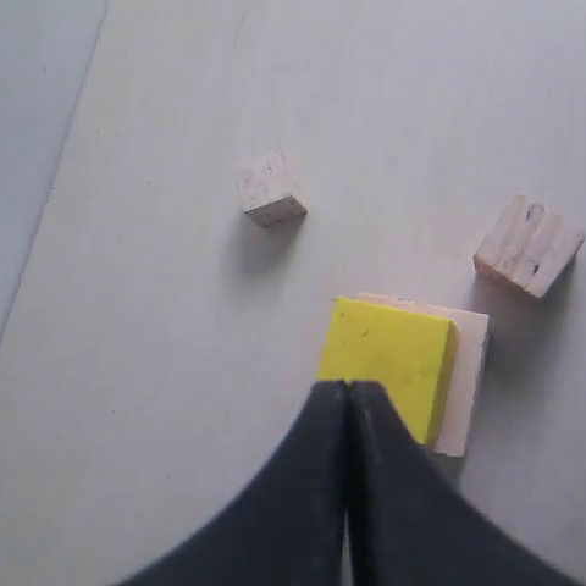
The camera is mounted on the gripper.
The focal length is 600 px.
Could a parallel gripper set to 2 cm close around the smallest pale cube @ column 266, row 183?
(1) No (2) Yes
1
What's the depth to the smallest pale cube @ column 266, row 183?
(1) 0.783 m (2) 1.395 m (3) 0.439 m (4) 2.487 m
3
